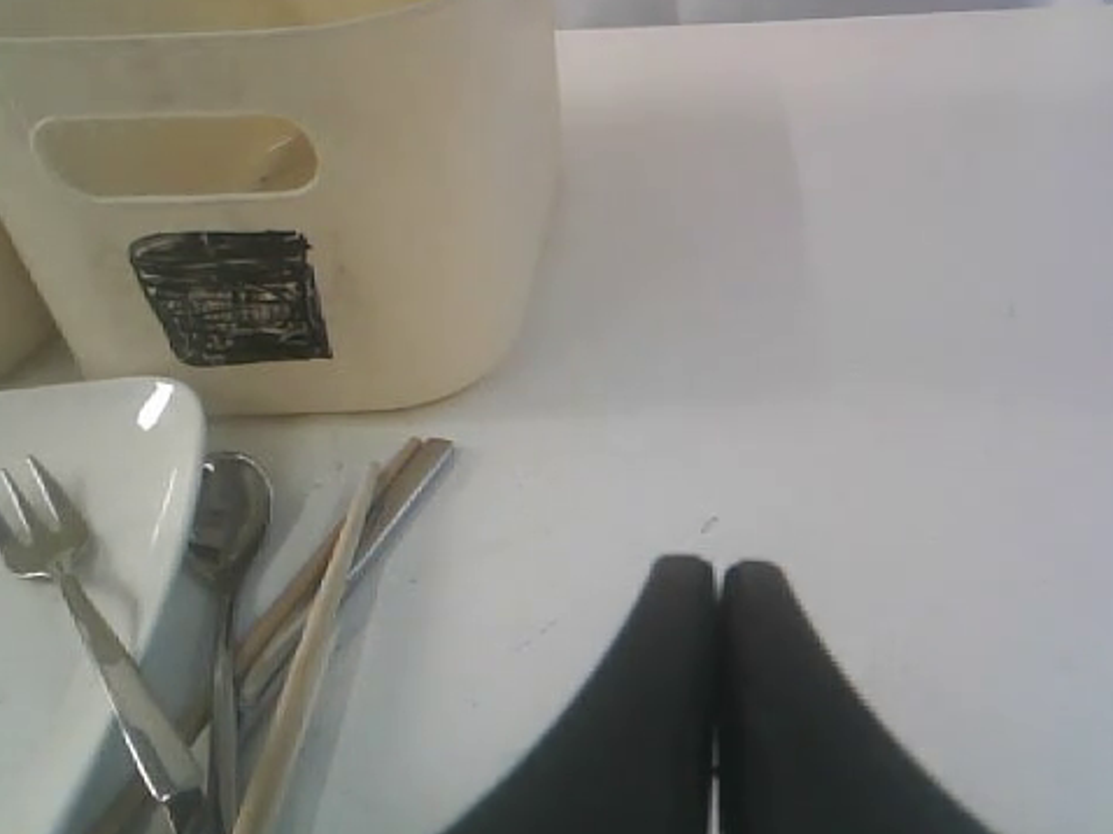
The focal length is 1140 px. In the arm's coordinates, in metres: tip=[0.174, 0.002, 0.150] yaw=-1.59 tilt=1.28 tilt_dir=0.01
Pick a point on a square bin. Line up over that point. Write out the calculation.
Square bin: pixel (397, 122)
Spot straight below the gripper: below the image
Gap right in the image ≈ -0.092 m
Gap up in the image ≈ 0.217 m
Image right, in the arm's axes = (cos(yaw), sin(yaw)) = (cos(-1.59), sin(-1.59)) = (-0.019, -1.000)
Image up, in the arm's axes = (-sin(yaw), cos(yaw)) = (1.000, -0.019)
Move = gap right × image right + gap up × image up = -0.092 × (-0.019, -1.000) + 0.217 × (1.000, -0.019) = (0.219, 0.088) m
Target = tip + move = (0.174, 0.002) + (0.219, 0.088) = (0.393, 0.090) m
Length of the move = √(0.219² + 0.088²) = 0.236 m
Lined up already (within 0.02 m)? 0.236 ≥ 0.02, so no
